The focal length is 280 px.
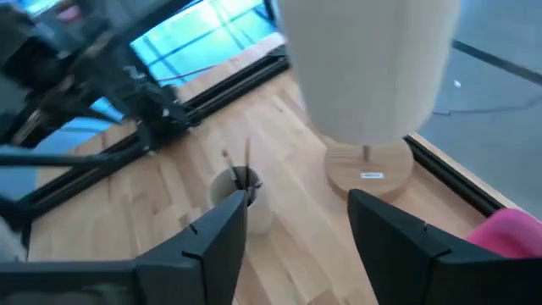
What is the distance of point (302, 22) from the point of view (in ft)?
0.689

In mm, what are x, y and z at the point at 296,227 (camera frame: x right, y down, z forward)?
(34, 123, 445)

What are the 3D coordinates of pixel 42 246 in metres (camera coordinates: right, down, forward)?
(-0.485, 0.197, 0.562)

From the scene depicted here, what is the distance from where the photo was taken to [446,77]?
65.44 inches

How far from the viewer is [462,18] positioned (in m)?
1.944

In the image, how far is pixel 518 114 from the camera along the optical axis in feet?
4.564

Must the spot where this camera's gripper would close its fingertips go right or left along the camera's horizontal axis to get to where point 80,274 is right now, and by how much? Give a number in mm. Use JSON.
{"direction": "left", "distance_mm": 35}

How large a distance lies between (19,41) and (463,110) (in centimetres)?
178.1

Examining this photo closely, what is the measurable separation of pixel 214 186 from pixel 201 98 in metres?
0.367

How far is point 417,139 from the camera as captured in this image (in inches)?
18.48

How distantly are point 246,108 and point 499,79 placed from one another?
65.08 inches

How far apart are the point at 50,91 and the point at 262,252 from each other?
35.0 cm

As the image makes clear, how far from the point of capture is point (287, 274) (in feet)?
1.335

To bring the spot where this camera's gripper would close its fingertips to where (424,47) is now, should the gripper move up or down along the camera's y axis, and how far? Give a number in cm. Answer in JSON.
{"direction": "up", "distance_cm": 10.1}

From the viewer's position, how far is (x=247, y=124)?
0.620 m

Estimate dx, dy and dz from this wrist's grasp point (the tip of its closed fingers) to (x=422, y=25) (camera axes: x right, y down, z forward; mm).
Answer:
(94, -109, 85)

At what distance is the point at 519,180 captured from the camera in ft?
3.955

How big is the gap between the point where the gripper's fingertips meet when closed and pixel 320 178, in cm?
38.7

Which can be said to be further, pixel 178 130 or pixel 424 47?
pixel 178 130

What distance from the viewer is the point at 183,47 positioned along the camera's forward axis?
107.34 inches

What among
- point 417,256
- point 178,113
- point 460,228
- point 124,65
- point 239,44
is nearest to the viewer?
point 417,256

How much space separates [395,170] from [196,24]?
10.151 ft

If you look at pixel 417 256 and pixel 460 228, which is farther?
pixel 460 228

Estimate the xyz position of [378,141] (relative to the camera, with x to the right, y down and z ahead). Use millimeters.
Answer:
(111, -12, 293)

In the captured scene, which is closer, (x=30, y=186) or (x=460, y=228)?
(x=460, y=228)

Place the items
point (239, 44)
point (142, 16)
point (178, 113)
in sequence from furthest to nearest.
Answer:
point (239, 44) > point (142, 16) > point (178, 113)

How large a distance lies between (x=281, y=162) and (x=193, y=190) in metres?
0.186
